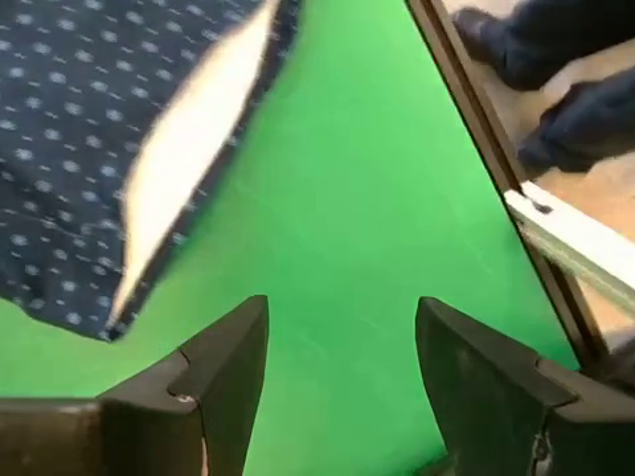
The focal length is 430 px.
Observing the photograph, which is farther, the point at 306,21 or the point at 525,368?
the point at 306,21

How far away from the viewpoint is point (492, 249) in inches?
9.86

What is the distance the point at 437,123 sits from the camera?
248 mm

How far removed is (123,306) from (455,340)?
0.16 metres

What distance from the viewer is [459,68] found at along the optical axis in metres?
0.25

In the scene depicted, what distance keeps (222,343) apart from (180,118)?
16.0cm

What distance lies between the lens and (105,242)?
0.632 ft

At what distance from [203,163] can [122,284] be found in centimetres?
6.9

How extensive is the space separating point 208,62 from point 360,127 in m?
0.09

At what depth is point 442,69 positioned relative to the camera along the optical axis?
0.25 meters

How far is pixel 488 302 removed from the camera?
24.7 cm

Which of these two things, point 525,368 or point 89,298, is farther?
point 89,298

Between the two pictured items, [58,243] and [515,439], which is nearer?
[515,439]

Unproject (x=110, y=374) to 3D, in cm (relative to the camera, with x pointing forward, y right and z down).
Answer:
(19.6, -9.9, 6.5)

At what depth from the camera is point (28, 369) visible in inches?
7.42

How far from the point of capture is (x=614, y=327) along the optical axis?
9.92 inches

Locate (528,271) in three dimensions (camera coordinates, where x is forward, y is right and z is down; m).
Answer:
(0.255, 0.122, 0.020)

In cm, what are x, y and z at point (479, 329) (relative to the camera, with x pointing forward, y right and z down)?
(8.5, 3.1, 1.8)

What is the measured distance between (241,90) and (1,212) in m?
0.12

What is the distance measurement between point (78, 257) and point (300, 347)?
116 mm

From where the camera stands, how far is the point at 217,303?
211 mm
